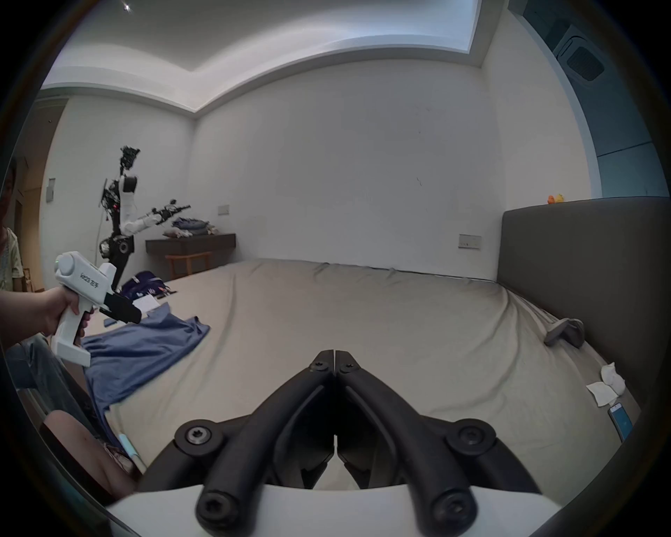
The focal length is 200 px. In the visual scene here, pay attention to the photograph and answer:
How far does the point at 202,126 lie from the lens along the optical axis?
167.7 cm

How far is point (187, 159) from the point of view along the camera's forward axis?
1774mm

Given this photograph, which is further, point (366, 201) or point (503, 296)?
point (366, 201)

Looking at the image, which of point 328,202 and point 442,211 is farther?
point 328,202

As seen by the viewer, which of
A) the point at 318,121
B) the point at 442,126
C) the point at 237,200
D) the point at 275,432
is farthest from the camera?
the point at 237,200

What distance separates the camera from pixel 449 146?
3.563 ft

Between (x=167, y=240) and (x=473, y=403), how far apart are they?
2087 millimetres

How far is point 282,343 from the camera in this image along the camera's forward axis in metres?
0.48

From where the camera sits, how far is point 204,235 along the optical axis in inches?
58.90

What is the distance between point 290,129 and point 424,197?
48.49 inches

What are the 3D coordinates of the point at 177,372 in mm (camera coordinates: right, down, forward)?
(-345, 226, 301)

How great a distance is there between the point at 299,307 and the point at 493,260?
135.7 centimetres

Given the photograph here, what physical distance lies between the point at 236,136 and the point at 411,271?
2090mm

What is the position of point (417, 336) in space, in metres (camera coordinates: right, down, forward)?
(0.236, 0.195, 0.518)

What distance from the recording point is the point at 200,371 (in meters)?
0.33

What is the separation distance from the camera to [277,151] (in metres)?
1.48

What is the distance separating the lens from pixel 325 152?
1.37 metres

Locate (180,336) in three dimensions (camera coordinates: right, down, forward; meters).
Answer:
(-0.420, 0.184, 0.408)

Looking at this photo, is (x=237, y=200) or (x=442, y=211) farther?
(x=237, y=200)

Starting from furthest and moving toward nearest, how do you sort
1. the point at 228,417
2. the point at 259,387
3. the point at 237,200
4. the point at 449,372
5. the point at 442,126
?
1. the point at 237,200
2. the point at 442,126
3. the point at 449,372
4. the point at 259,387
5. the point at 228,417

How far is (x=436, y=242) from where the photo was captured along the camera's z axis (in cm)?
125.9

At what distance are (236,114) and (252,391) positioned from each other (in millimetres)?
2416

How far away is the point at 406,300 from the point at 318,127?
1446 millimetres
